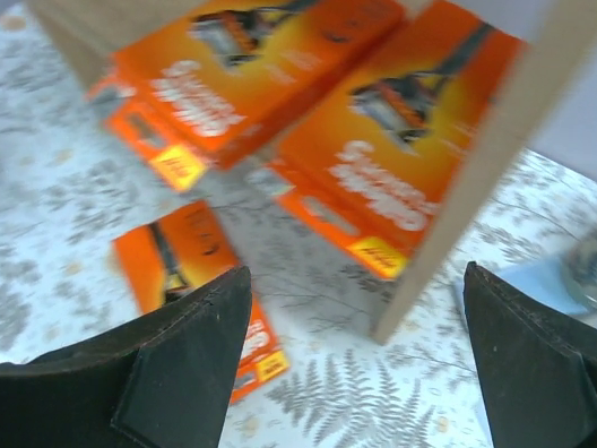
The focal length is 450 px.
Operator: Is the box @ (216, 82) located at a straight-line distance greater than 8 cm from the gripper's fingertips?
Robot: yes
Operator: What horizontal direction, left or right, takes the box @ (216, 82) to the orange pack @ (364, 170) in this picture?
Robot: right
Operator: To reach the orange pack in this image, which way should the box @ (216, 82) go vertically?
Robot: down
